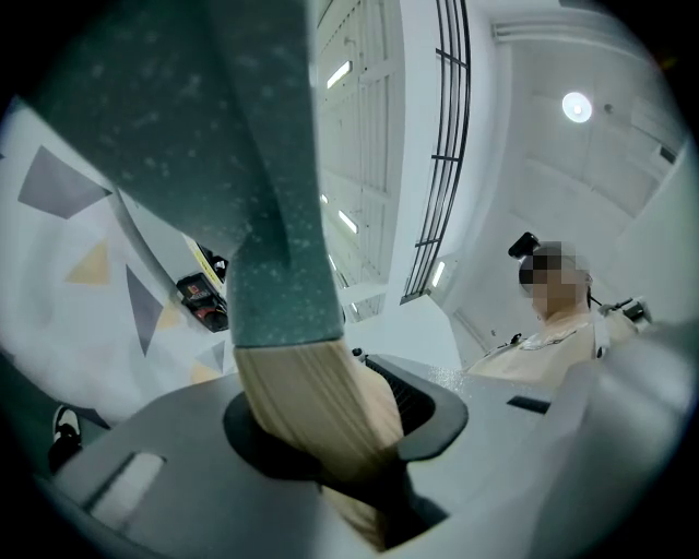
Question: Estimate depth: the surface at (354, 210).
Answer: 3.89 meters

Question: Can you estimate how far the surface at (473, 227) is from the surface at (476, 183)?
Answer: 1.04 meters

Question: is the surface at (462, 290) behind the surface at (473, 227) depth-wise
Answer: Yes

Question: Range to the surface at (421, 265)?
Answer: 3.26 meters

